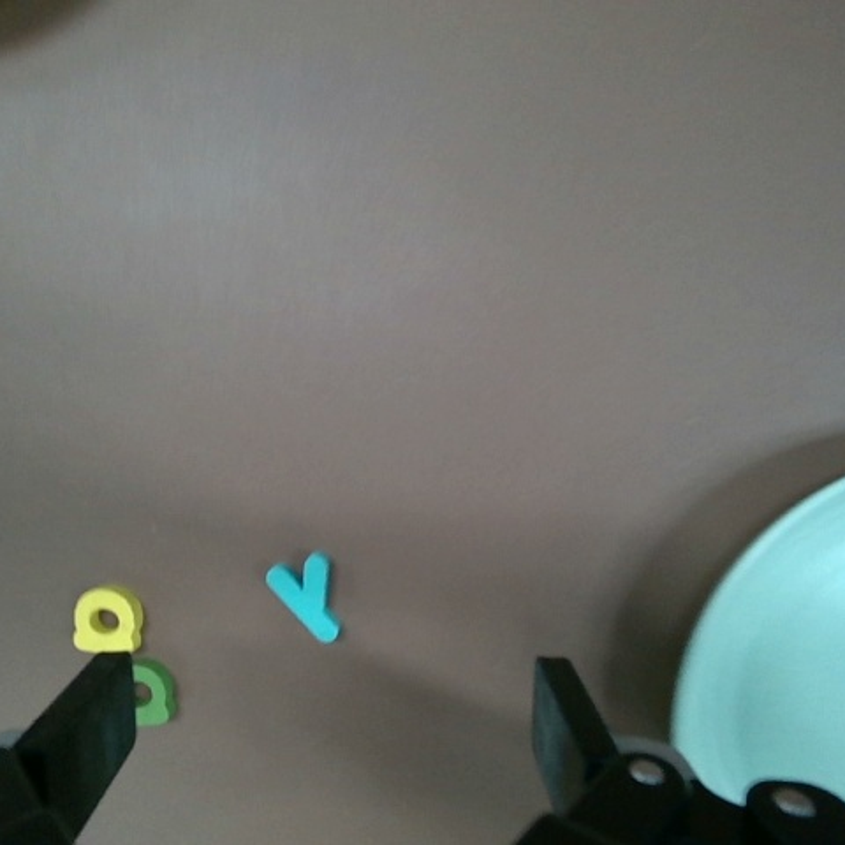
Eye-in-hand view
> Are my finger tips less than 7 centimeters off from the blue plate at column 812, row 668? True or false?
False
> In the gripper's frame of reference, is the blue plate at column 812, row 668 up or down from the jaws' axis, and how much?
Down 3.6 centimeters
